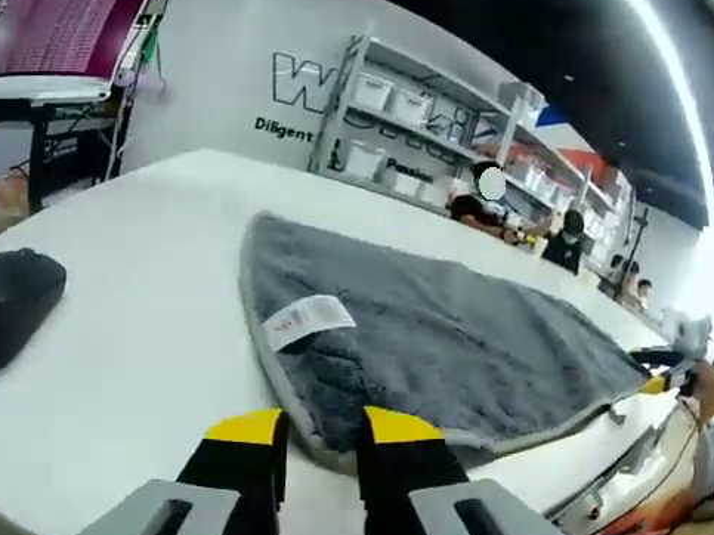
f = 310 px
**Question:** what is distance of the white wall at <228, 58> to the camera
In inches, please. Answer in a sentence.
**Answer:** It's about 81.3 inches away.

**Question:** So how far away from us is pixel <67, 327> in this picture (inches)? Tell me briefly.
**Answer:** Estimated at 4.2 inches.

**Question:** Compute the depth of the white table at <123, 288> in camera coordinates. In inches, please. Tell me briefly.
**Answer:** 6.2 inches.

**Question:** depth from camera for pixel <90, 188>
In inches, please. Answer in a sentence.
**Answer:** The camera is 11.2 inches from pixel <90, 188>.

**Question:** Tell me the distance between the camera and pixel <121, 74>. In inches, please. Answer in a sentence.
**Answer:** It's 49.5 inches away.

**Question:** Is pixel <377, 52> set back farther from the camera than pixel <223, 340>?
**Answer:** yes

**Question:** Depth estimate for pixel <361, 18>, please. In inches, please. Answer in a sentence.
**Answer:** I'd say 89.0 inches.

**Question:** Pixel <379, 377> is how far from the camera (inches)? Answer in a sentence.
**Answer:** It's about 6.4 inches away.

